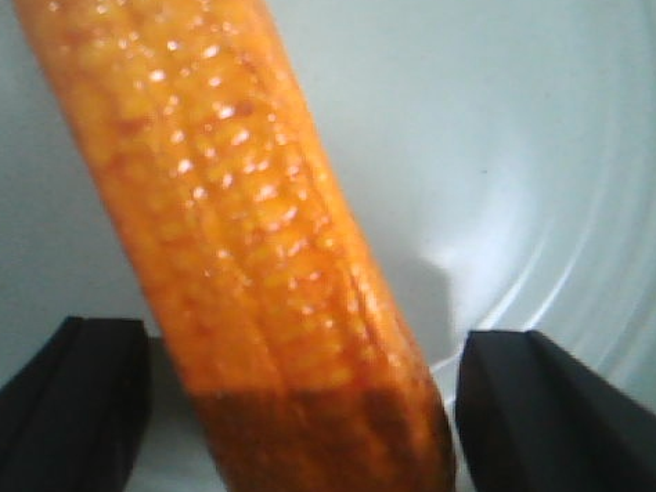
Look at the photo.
Query: What distance separates the spot at pixel (x=342, y=212) from the camera? Give it in centimetres.
Result: Approximately 10.4 centimetres.
Query: Where along the depth axis is the corn at (x=242, y=231), counting from the camera? Give it in centimetres. Don't guess: give missing if it isn't shown.
Result: Approximately 9.7 centimetres.
